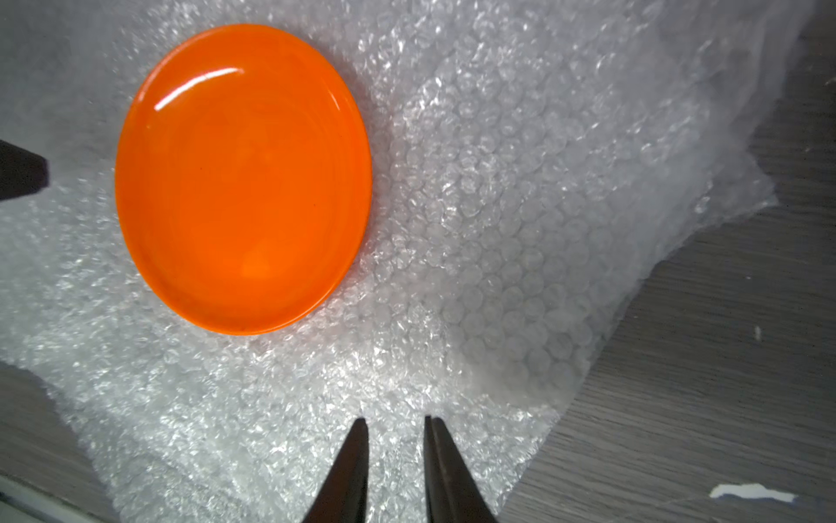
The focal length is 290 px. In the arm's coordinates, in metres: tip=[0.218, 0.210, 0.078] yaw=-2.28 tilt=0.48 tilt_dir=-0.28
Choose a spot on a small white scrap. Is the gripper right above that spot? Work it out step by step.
Small white scrap: at (753, 492)
Where the gripper would land: (433, 366)
Error right in the image ≈ 0.147 m
Error up in the image ≈ -0.047 m
Image right, in the arm's axes = (cos(yaw), sin(yaw)) = (cos(-2.28), sin(-2.28)) = (-0.651, -0.759)
Image up, in the arm's axes = (-sin(yaw), cos(yaw)) = (0.759, -0.651)
Move = error right × image right + error up × image up = 0.147 × (-0.651, -0.759) + (-0.047) × (0.759, -0.651) = (-0.131, -0.081) m
Target = tip + move = (0.218, 0.210) + (-0.131, -0.081) = (0.087, 0.129) m
Distance to move = √((-0.131)² + (-0.081)²) = 0.154 m
Lined up (within 0.02 m)? 0.154 ≥ 0.02, so no
